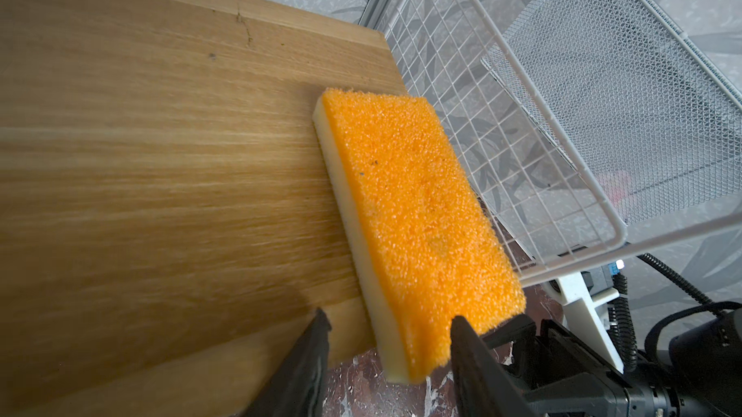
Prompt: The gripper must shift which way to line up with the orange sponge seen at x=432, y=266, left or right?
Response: Right, I think.

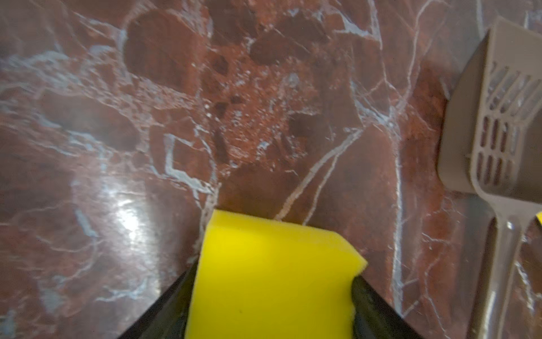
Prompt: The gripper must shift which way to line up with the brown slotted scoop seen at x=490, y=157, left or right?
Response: Right, I think.

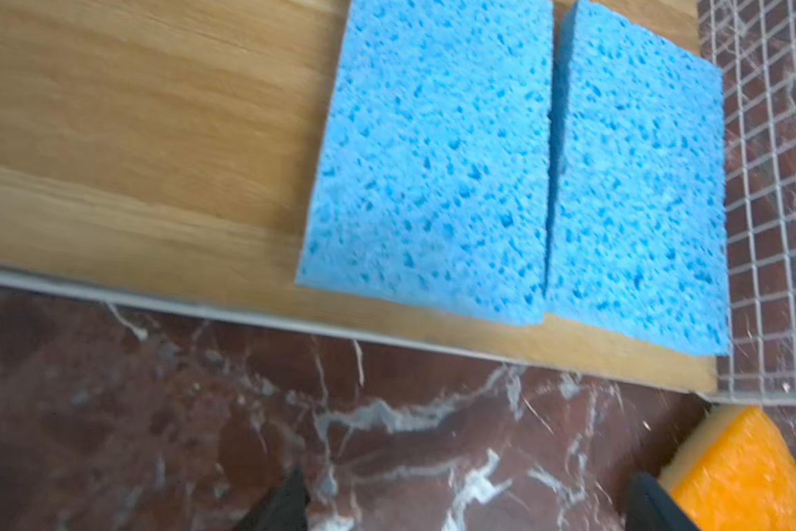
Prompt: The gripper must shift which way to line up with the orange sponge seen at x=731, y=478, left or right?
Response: Right, I think.

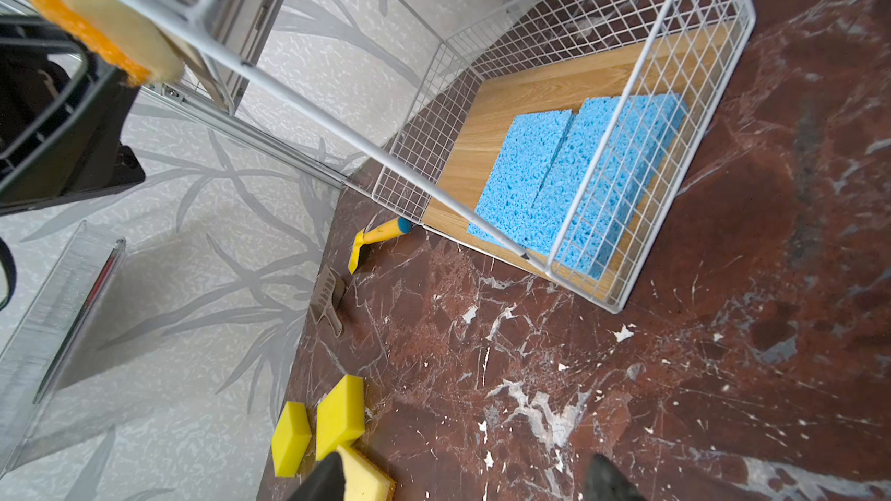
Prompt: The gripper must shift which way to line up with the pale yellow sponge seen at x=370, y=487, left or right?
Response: Left, I think.

